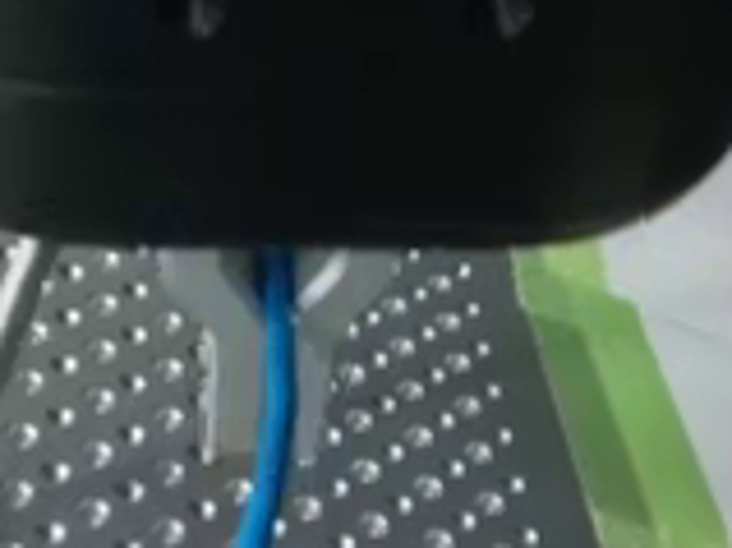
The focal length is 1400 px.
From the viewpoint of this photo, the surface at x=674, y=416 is 49 cm away.
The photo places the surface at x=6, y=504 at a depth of 33 cm.
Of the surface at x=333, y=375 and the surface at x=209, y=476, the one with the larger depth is the surface at x=333, y=375.
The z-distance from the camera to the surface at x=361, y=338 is 44 cm.
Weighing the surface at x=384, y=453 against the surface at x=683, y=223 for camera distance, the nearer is the surface at x=384, y=453.
